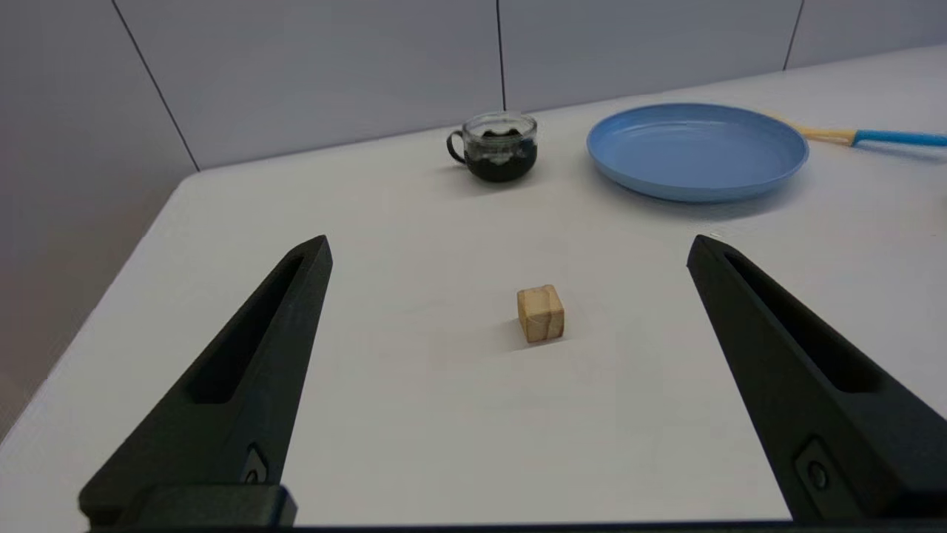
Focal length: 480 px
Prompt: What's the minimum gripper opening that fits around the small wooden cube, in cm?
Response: 2.9 cm

